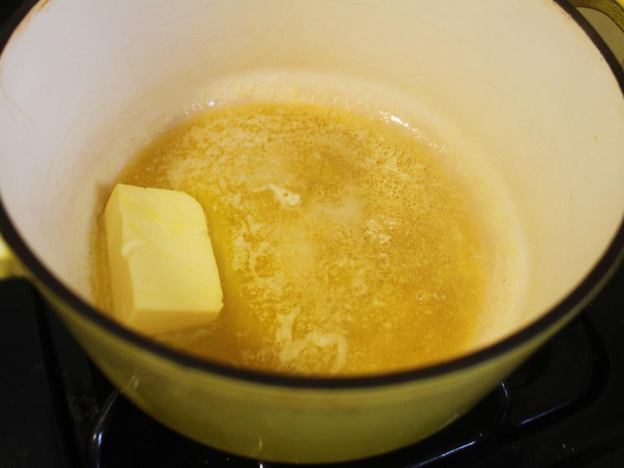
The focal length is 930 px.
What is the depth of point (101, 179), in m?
0.373
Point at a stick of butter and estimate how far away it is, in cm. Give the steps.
Pixel: (160, 260)
Edge pixels: (136, 186), (182, 328)
Span in the image = √((182 − 136)² + (328 − 186)²) = 149 px
Physical span ≈ 5.2 cm
Distance = focal length × physical span / span in the image = 930 × 5.2 / 149 = 32.5 cm
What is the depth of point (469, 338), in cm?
34.0
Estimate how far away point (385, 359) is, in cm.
32.9
